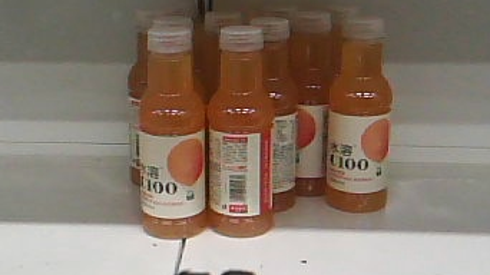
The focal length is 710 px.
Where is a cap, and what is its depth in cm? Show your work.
Pixel: (238, 39)
Opposite edges: (219, 38), (262, 38)
Span in pixels = 262 - 219 = 43 px
Actual span ≈ 3.8 cm
Distance = focal length · actual span / span in pixels = 710 · 3.8 / 43 = 62.7 cm
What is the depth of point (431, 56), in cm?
84.1
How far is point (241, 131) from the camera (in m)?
0.642
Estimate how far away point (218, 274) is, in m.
0.615
